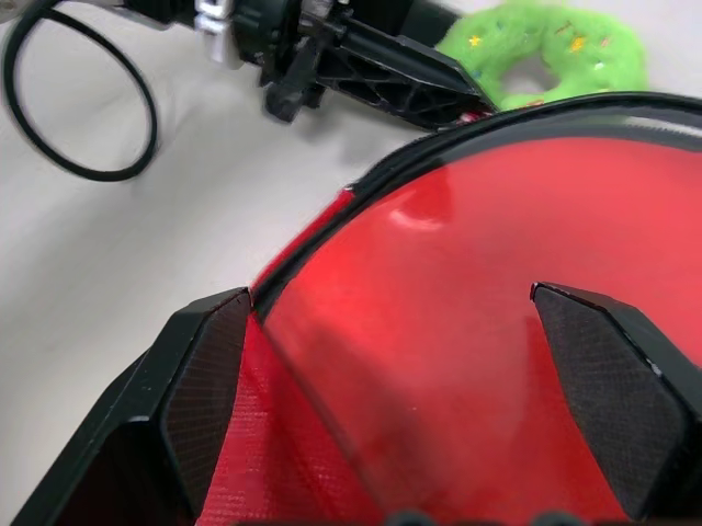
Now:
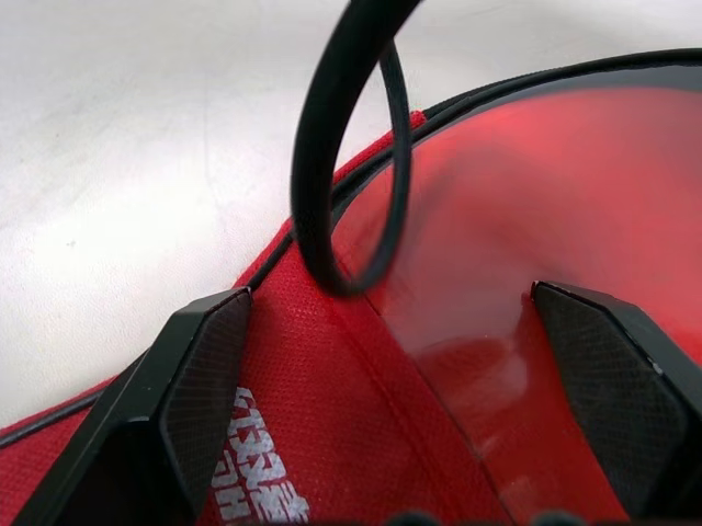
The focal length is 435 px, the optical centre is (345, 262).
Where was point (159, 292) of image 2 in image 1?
hidden
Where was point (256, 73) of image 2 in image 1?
[224, 195]
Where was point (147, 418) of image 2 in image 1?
on the gripper
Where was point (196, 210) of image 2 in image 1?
hidden
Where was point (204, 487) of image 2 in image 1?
on the gripper
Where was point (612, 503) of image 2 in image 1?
on the gripper
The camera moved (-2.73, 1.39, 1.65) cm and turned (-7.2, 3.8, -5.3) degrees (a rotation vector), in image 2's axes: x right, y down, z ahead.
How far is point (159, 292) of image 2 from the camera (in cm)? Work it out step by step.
Match in image 1: hidden, so can't triangulate
Estimated depth ≈ 11.9 cm
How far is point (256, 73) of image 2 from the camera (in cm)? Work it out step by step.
Match in image 1: (224, 195)
Lens distortion: small
With the camera's turn undone = (224, 195) rotated by (7.2, -3.8, 5.3) degrees = (198, 123)
Disparity in x = 198 − 256 = -58 px
Pixels from centre = 198 − 345 = -147 px
Depth = (focal length × move right − pixels from centre × move ahead) / disparity = (435 × (-2.73) − (-147) × 1.65) / (-58) = (-1187.55 − (-242.55)) / (-58) = -945 / (-58) = 16.3 cm
